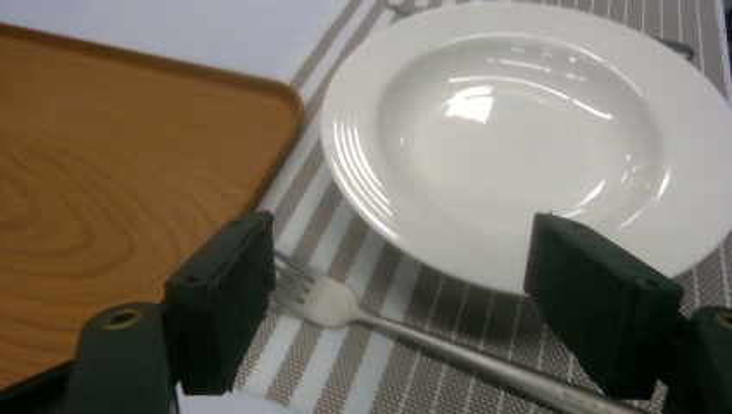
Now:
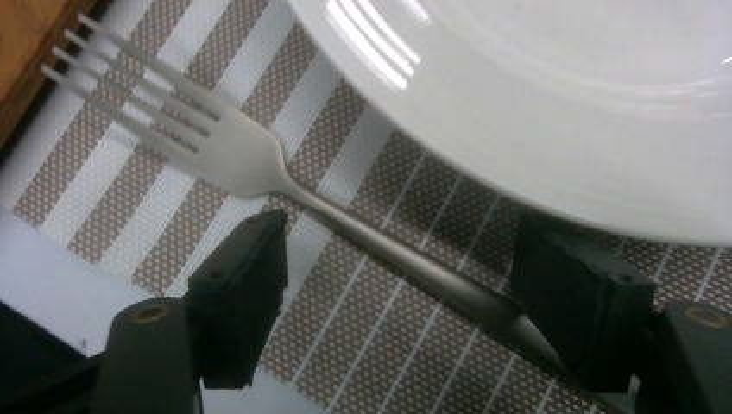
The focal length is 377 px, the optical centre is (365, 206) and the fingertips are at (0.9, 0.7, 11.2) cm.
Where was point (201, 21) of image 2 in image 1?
[295, 230]
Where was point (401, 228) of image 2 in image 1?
[436, 331]
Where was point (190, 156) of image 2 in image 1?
[299, 306]
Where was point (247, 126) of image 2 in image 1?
[331, 284]
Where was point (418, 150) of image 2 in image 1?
[438, 276]
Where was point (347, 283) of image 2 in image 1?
[410, 373]
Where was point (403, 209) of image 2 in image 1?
[435, 320]
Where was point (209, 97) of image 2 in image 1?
[307, 270]
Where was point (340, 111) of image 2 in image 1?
[385, 267]
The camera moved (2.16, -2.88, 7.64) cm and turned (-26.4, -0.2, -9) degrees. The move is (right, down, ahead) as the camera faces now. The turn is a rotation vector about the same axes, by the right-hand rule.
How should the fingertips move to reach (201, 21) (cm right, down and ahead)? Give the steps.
In image 1: (295, 230)
Lens distortion: small
Without the rotation = (295, 230) rotated by (26.4, 0.2, 9) degrees = (302, 36)
Shift in x = 302 - 201 = 101 px
Pixels from centre = 302 - 365 = -63 px
Depth = (focal length * move right - pixels from centre * move ahead) / shift = (377 * 2.16 - (-63) * 7.64) / 101 = (814.32 - (-481.32)) / 101 = 1295.64 / 101 = 12.8 cm
Right of the camera = (x - centre x) * depth / focal length = (201 - 365) * 12.8 / 377 = -5.6 cm
Down from the camera = (y - centre y) * depth / focal length = (21 - 206) * 12.8 / 377 = -6.3 cm
From the fingertips = (right, down, depth) - fingertips = (-5.6, -6.3, 12.8) - (0.9, 0.7, 11.2) = (-6.5, -7.0, 1.6) cm
Between the fingers? no
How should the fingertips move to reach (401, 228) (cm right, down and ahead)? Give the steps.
In image 1: (436, 331)
Lens distortion: small
Without the rotation = (436, 331) rotated by (26.4, 0.2, 9) degrees = (428, 163)
Shift in y = 163 - 228 = -65 px
Pixels from centre = 163 - 206 = -43 px
Depth = (focal length * move down - pixels from centre * move ahead) / shift = (377 * (-2.88) - (-43) * 7.64) / (-65) = (-1085.76 - (-328.52)) / (-65) = -757.24 / (-65) = 11.6 cm
Right of the camera = (x - centre x) * depth / focal length = (401 - 365) * 11.6 / 377 = 1.1 cm
Down from the camera = (y - centre y) * depth / focal length = (228 - 206) * 11.6 / 377 = 0.7 cm
From the fingertips = (right, down, depth) - fingertips = (1.1, 0.7, 11.6) - (0.9, 0.7, 11.2) = (0.2, 0.0, 0.4) cm
Between the fingers? yes
